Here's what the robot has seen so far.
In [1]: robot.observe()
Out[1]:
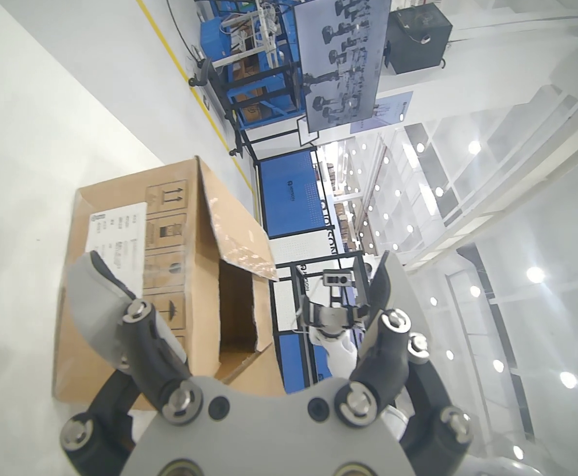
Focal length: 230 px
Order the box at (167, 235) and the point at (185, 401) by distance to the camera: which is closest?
the point at (185, 401)
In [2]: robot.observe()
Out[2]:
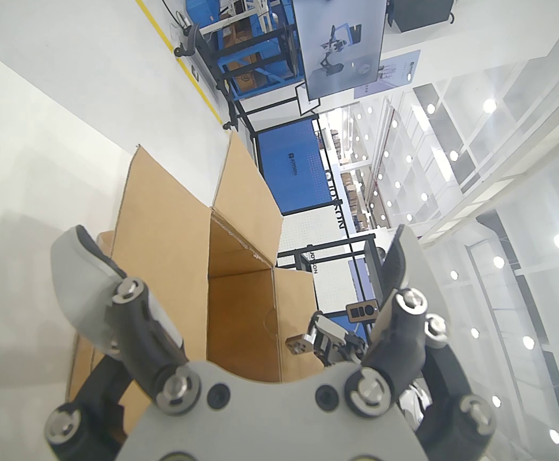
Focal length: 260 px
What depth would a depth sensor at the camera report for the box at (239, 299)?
roughly 0.6 meters
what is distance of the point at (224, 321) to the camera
roughly 0.5 meters
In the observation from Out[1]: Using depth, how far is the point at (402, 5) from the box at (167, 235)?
roughly 5.3 meters
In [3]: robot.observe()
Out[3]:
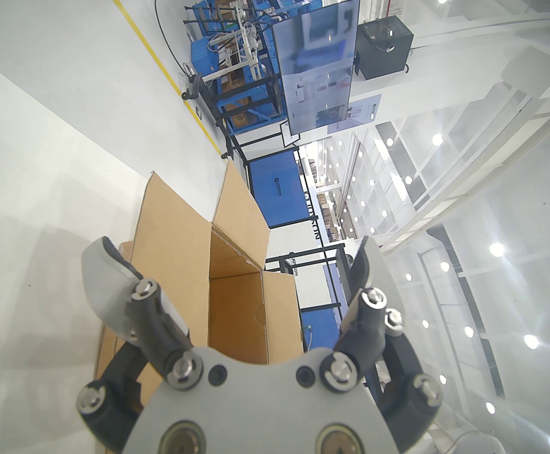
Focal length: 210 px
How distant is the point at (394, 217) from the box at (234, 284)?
roughly 5.5 meters
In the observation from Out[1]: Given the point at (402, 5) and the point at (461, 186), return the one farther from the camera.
the point at (461, 186)
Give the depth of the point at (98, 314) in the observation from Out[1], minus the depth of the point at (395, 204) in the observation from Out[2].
-5.5 meters
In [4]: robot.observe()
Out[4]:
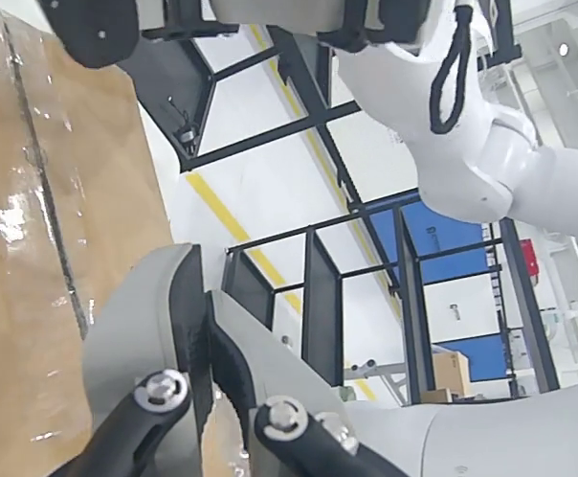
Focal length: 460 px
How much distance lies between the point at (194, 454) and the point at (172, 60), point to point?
roughly 1.2 meters
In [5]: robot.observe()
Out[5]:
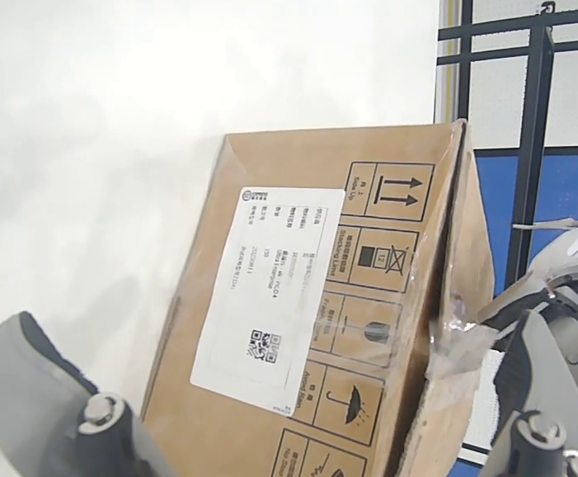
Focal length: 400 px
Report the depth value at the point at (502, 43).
roughly 2.7 meters
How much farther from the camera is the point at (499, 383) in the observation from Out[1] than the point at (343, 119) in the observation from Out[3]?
1.4 meters
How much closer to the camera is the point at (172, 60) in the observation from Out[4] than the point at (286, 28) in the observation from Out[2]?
1.1 meters
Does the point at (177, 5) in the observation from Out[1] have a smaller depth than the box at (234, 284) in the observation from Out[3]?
no
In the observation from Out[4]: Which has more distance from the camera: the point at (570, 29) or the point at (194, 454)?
the point at (570, 29)
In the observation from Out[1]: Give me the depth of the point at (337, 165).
roughly 5.4 meters
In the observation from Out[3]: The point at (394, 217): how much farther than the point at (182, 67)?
roughly 2.6 meters
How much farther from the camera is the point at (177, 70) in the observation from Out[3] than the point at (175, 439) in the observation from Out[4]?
2.1 meters
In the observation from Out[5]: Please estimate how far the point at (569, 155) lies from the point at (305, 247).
roughly 3.0 meters
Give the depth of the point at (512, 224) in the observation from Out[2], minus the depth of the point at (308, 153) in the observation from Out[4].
0.9 meters
